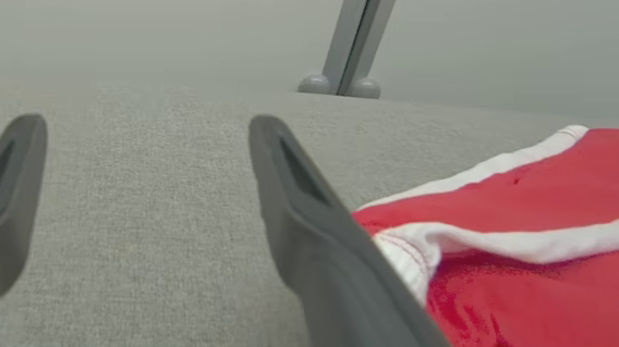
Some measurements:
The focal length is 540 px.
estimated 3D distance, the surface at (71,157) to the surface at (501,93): 66.2 centimeters.
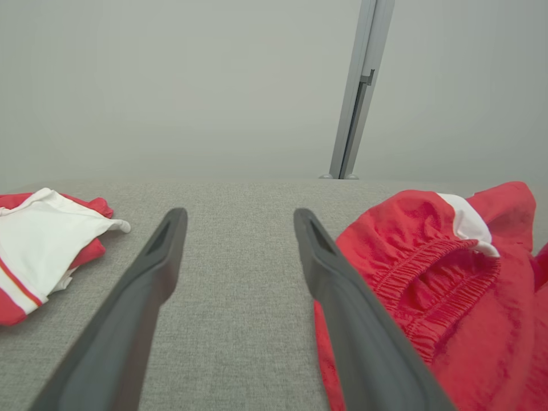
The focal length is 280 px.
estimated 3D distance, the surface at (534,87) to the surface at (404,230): 73.3 centimeters.
